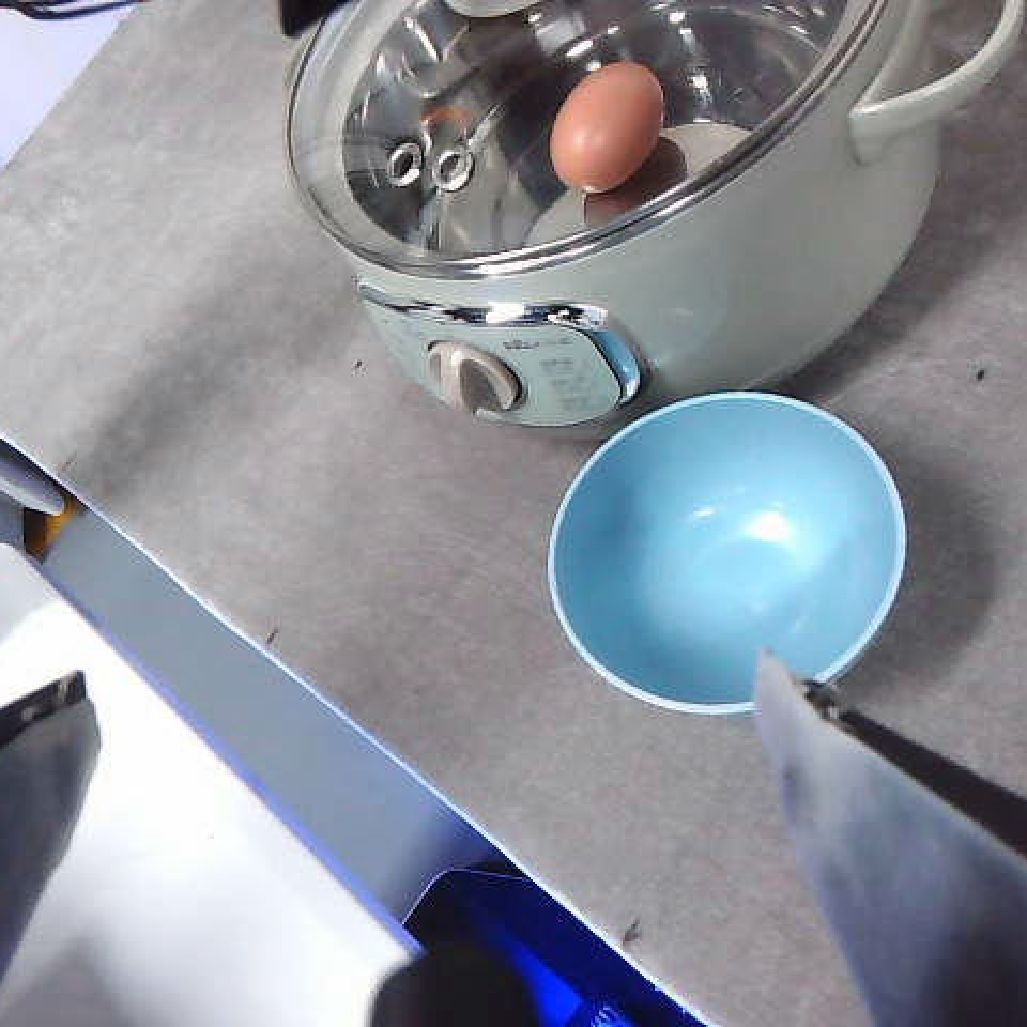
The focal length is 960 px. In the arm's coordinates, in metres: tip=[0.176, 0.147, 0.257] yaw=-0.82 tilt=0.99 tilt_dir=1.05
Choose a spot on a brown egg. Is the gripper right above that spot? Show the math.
Brown egg: pixel (610, 127)
Going straight down, the gripper lands at: (730, 947)
Error right in the picture ≈ 0.014 m, after correcting for the viewing angle (in raw pixels, the point is left of the landing spot)
Error up in the picture ≈ 0.299 m
Picture right, in the arm's axes = (cos(yaw), sin(yaw)) = (cos(-0.82), sin(-0.82)) = (0.682, -0.731)
Picture up, in the arm's axes = (-sin(yaw), cos(yaw)) = (0.731, 0.682)
Move = error right × picture right + error up × picture up = 0.014 × (0.682, -0.731) + 0.299 × (0.731, 0.682) = (0.228, 0.194) m
Goal = tip + move = (0.176, 0.147) + (0.228, 0.194) = (0.404, 0.341) m
Length of the move = √(0.228² + 0.194²) = 0.299 m
Lined up (within 0.02 m)? 0.299 ≥ 0.02, so no
